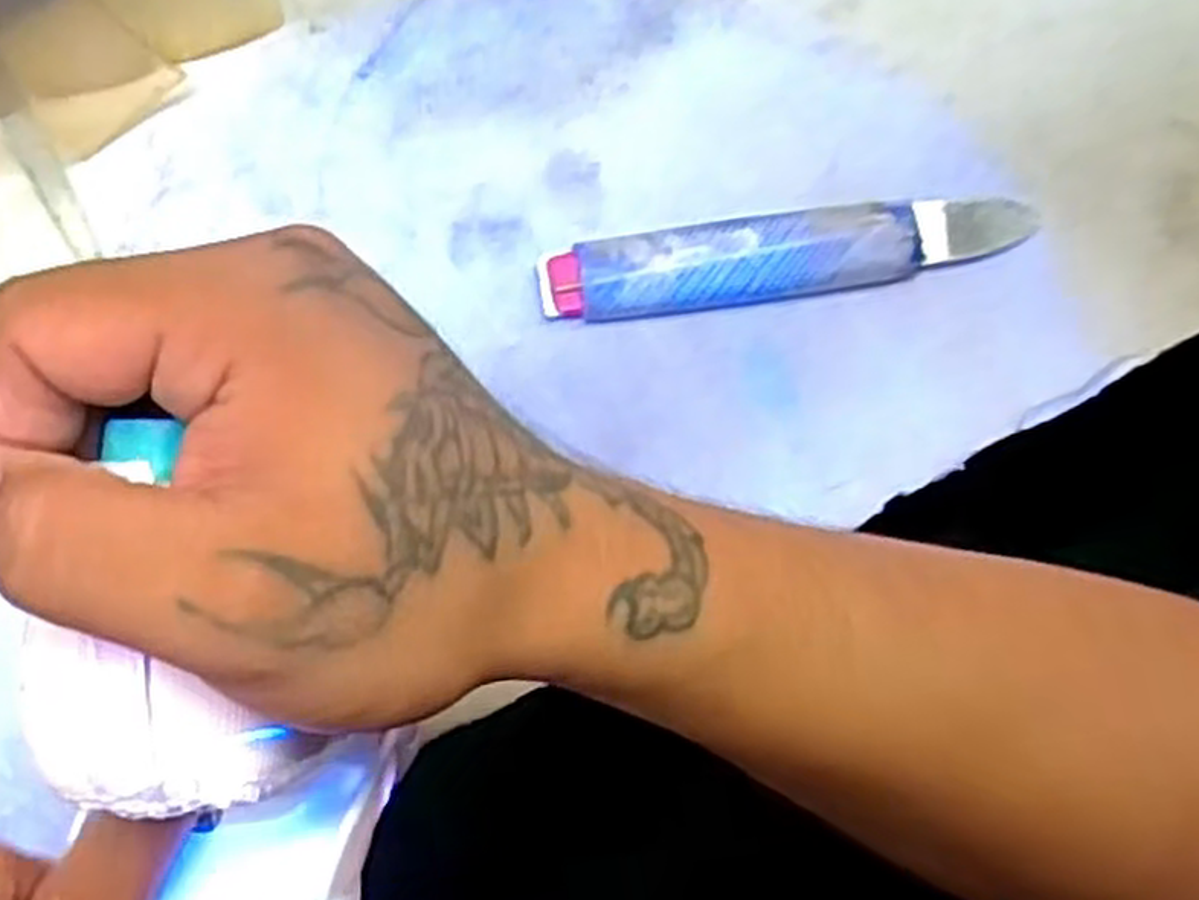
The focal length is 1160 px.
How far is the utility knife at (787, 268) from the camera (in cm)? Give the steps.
Edges: (540, 290), (1034, 220)
Physical size across the view ≈ 17.0 cm
Size in pixels = sqrt((1034 - 540)^2 + (290 - 220)^2) = 499 px
Distance = focal length * physical size / size in pixels = 1160 * 17.0 / 499 = 39.5 cm
